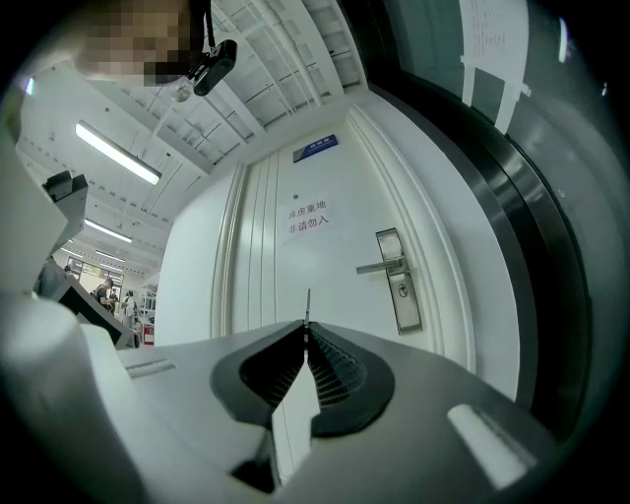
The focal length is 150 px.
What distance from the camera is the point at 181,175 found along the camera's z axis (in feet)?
5.120

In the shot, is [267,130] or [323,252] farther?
[267,130]

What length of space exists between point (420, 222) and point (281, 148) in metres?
1.025

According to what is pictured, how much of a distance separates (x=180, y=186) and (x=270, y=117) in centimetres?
173.3

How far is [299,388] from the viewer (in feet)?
1.383

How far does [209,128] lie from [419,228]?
6.627 ft

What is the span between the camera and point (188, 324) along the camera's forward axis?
75.9 centimetres

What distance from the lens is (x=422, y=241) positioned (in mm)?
385

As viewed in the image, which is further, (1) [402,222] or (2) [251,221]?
(2) [251,221]

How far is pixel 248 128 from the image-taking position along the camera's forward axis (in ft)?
3.984

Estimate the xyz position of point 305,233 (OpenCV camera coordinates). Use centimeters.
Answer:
(-3.2, -6.8, 62.6)

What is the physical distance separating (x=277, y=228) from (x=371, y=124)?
2.390ft

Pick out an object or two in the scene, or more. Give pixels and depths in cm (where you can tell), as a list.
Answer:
- lock plate [400,280]: 41.0 cm
- key blade [307,303]

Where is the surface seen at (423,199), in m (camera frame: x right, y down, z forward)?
(0.356, -0.163, 0.401)

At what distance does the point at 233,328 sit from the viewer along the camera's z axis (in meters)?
0.638

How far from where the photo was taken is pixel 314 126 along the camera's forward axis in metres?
0.841

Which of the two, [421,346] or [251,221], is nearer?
[421,346]

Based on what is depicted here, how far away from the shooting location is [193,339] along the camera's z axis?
2.286 feet
